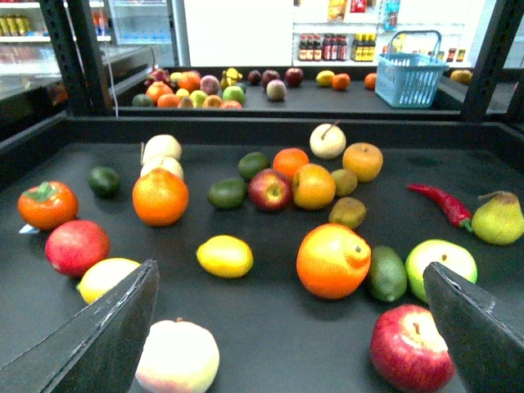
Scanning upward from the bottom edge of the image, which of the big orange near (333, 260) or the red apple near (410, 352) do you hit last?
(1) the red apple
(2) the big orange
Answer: (2) the big orange
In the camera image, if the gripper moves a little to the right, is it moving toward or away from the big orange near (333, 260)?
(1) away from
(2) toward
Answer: (2) toward
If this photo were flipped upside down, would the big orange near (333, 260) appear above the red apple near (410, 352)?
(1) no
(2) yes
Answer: (1) no
